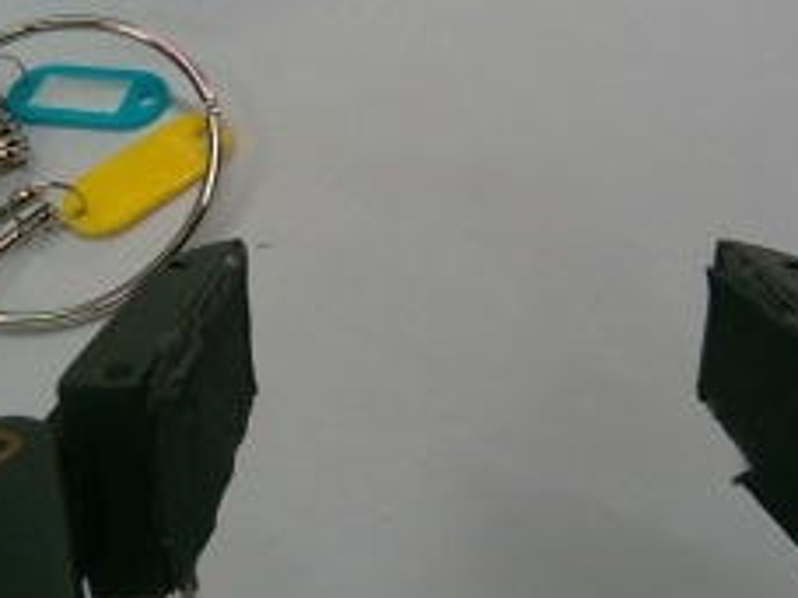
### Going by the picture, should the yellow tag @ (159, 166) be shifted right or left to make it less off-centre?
right

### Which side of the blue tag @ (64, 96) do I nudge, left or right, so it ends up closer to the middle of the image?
left

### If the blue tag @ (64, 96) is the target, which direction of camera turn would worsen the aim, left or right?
right

